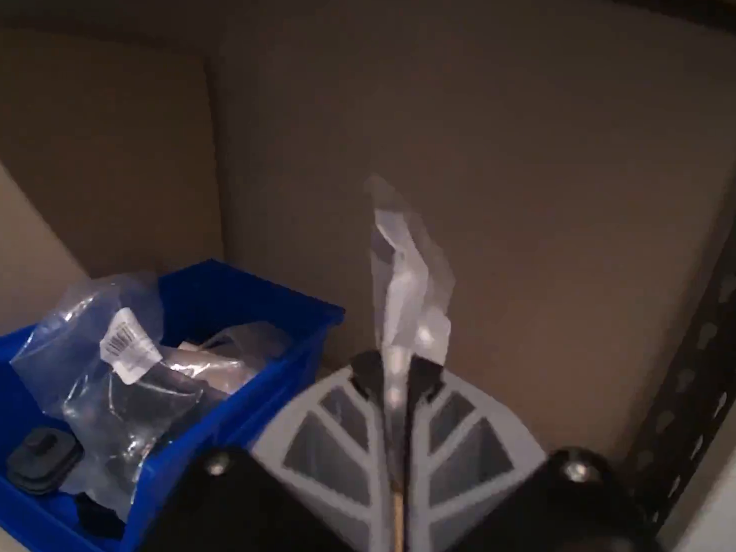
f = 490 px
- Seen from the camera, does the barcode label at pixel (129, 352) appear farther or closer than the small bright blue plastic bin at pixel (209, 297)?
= closer
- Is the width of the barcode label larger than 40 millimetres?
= no
